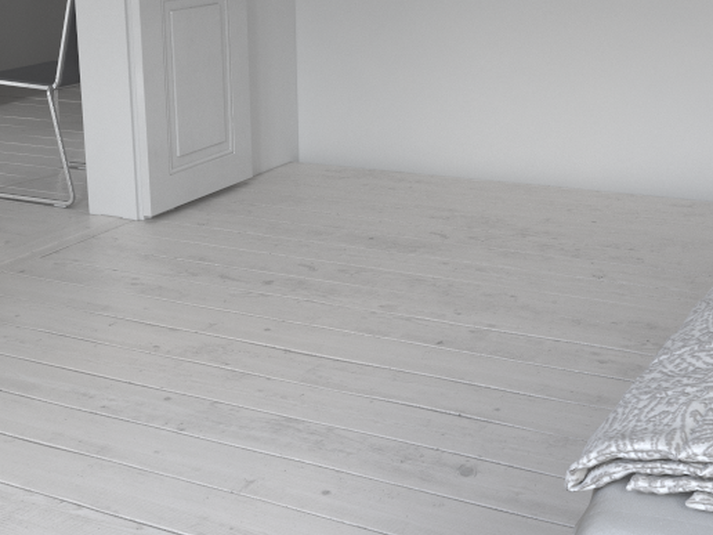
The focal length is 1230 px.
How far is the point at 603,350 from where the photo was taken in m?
3.03

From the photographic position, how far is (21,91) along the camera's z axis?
7134mm

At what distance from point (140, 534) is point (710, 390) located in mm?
1218

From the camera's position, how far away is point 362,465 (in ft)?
8.04

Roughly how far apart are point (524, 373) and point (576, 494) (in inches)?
23.1

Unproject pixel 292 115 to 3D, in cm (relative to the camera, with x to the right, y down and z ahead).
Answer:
(-27, -64, 512)

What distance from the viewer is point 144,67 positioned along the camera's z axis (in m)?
4.06

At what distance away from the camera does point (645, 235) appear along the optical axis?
3998 mm

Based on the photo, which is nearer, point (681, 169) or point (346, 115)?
point (681, 169)

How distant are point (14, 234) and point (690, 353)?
309cm

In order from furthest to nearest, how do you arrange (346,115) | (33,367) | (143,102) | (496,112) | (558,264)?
(346,115) > (496,112) > (143,102) > (558,264) > (33,367)

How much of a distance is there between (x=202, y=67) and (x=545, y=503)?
8.32 feet

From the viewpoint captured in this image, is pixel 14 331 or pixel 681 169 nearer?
pixel 14 331

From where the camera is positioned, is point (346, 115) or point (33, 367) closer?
point (33, 367)

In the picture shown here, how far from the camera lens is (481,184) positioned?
470 centimetres

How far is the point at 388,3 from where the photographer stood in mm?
4827

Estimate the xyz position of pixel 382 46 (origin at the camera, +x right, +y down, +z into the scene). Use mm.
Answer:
(103, -889, 4896)

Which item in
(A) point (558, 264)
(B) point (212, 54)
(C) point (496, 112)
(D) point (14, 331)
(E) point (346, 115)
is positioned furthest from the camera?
(E) point (346, 115)

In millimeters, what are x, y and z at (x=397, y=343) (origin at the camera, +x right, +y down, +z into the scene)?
(100, 188, 3091)

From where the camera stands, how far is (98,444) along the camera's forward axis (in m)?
2.54

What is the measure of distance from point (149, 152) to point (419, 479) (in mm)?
2102

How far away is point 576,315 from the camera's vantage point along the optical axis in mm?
3267

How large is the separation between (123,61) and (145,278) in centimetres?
89
